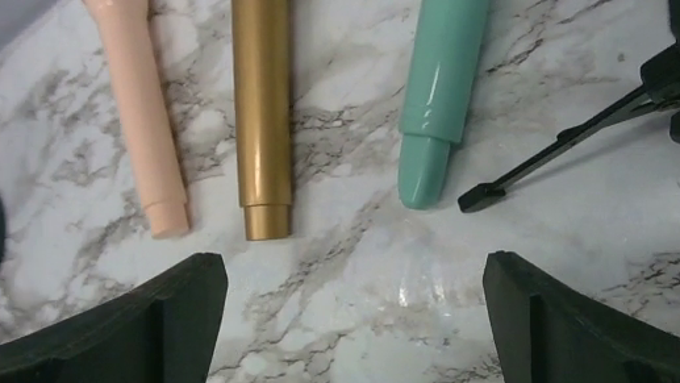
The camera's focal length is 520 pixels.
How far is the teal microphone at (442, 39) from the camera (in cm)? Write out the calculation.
Physical size: about 3.2 cm
Edges: (416, 34), (479, 47)
Size in the image = sqrt((479 - 416)^2 + (47 - 34)^2) = 64 px
Depth = focal length * physical size / size in the image = 520 * 3.2 / 64 = 26.0 cm
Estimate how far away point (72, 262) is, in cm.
44.5
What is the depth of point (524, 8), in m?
0.256
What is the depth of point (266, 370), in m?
0.320
